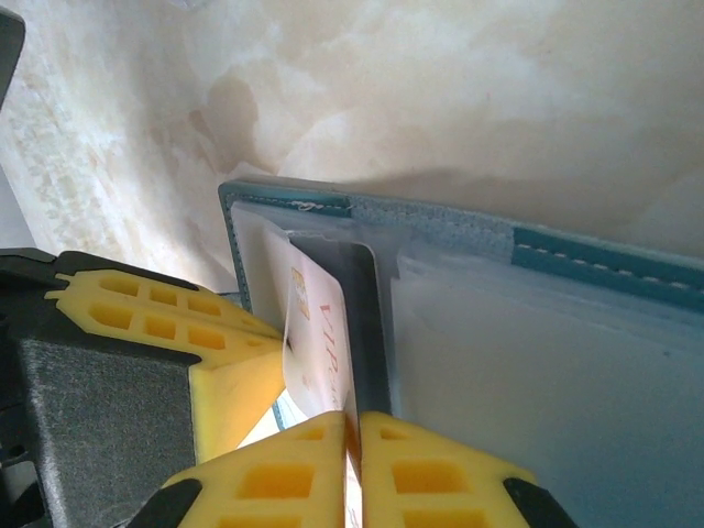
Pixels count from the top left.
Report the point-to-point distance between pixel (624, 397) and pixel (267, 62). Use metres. 0.101
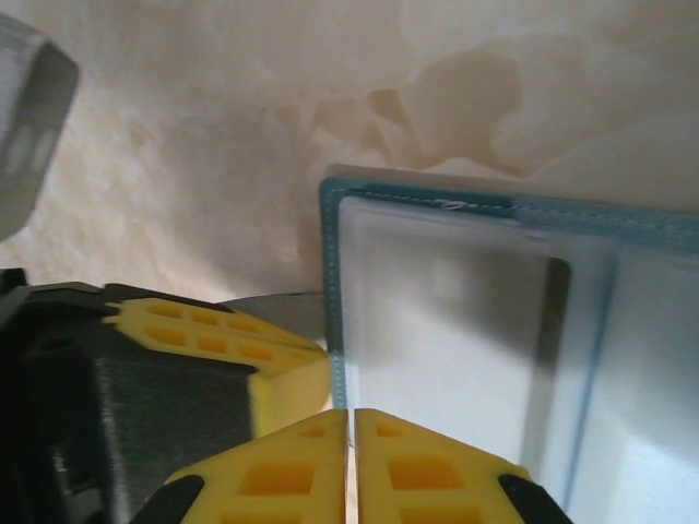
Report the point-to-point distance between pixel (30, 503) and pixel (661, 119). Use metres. 0.152
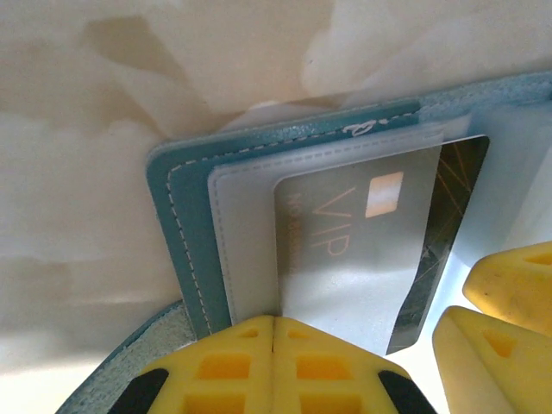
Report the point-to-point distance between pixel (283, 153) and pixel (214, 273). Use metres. 0.031
